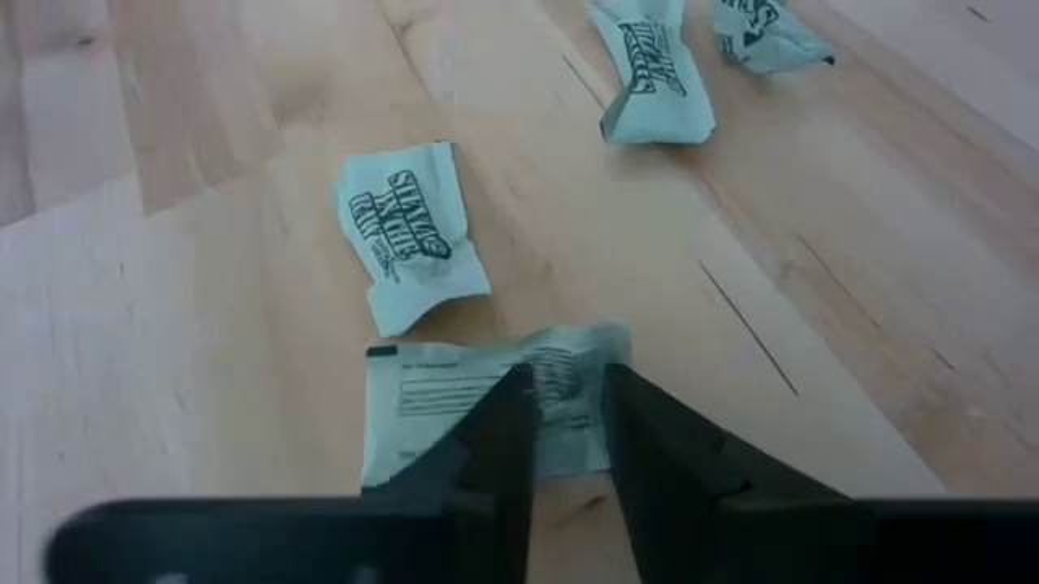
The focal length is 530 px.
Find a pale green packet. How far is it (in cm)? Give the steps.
Position in the image: (767, 39)
Opposite edges: (718, 37), (817, 37)
Span in pixels = 817 - 718 = 99 px
Real span ~ 2.4 cm
Depth = focal length * real span / span in pixels = 530 * 2.4 / 99 = 12.8 cm
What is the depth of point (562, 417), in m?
0.10
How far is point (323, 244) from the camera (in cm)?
12.7
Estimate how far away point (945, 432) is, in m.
0.09
